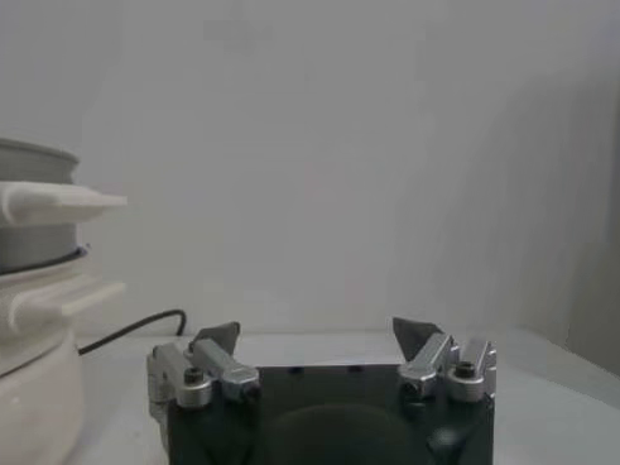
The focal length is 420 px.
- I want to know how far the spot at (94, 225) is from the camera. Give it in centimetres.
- 56.3 cm
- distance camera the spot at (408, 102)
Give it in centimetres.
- 57.5 cm
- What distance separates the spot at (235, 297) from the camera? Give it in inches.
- 23.0 in
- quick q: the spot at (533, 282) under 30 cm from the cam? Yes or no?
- No
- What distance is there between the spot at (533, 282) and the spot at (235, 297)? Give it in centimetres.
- 43.3 cm
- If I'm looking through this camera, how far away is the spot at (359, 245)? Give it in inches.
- 23.1 in
